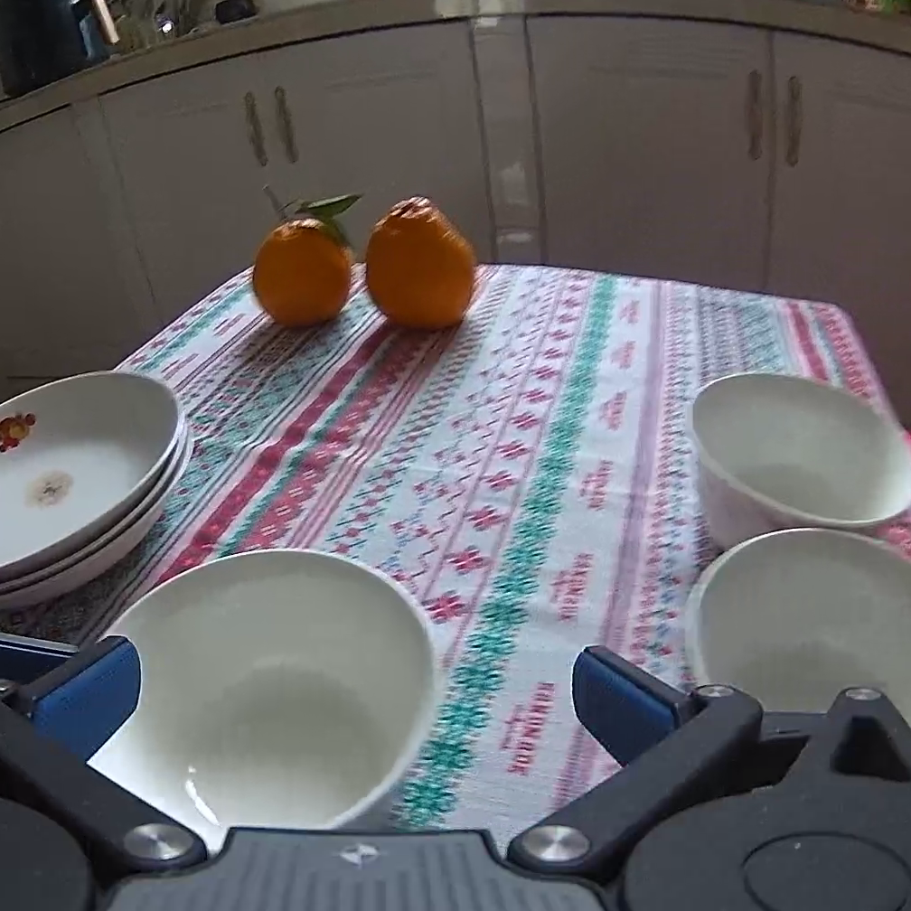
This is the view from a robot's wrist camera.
**The orange located at x=418, y=257 or the white bowl located at x=800, y=615, farther from camera? Tell me briefly.**
That would be the orange.

**Measure the straight-line distance from the orange located at x=418, y=257 to the white bowl located at x=800, y=615. Tell me briefly.**
About 32.6 cm.

**How much jaw opening does the orange located at x=418, y=257 require? Tell me briefly.**
Approximately 7.5 cm.

